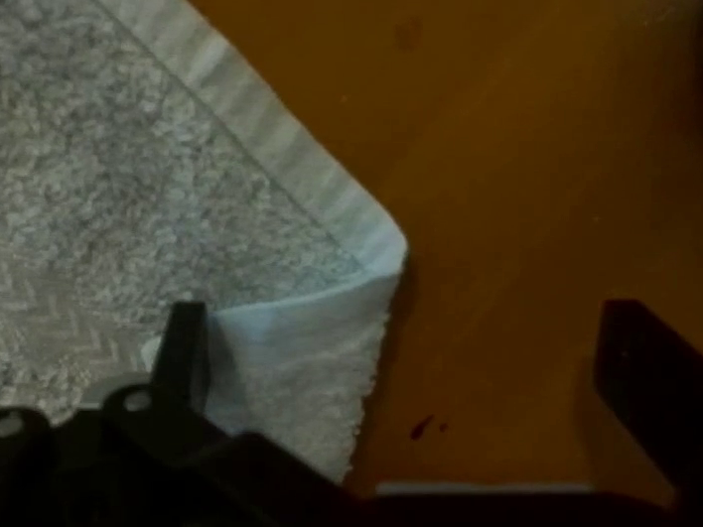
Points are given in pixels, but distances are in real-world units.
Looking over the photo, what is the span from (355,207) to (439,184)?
2.3cm

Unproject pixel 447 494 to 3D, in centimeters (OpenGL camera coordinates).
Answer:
(1.2, -3.1, -10.0)

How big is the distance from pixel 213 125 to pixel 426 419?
0.099 meters

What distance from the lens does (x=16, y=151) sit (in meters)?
0.134

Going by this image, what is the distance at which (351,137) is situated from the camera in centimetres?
16.5

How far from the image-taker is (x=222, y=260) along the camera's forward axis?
16.0cm

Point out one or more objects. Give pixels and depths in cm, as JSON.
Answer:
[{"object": "turned strip", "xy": [294, 347], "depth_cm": 17.1}, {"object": "brown counter", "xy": [502, 89], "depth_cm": 17.9}]

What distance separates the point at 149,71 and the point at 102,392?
68 mm

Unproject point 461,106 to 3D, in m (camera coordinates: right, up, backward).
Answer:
(0.026, 0.037, -0.176)

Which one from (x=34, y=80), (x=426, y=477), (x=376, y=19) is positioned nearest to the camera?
(x=34, y=80)

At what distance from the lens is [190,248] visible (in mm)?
155

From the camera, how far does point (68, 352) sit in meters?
0.151

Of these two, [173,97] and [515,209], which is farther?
[515,209]

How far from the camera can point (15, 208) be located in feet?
0.449

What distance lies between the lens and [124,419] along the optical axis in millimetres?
108

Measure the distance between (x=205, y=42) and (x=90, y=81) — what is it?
24 millimetres

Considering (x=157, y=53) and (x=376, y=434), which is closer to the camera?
(x=157, y=53)

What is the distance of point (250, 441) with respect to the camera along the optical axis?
97 mm
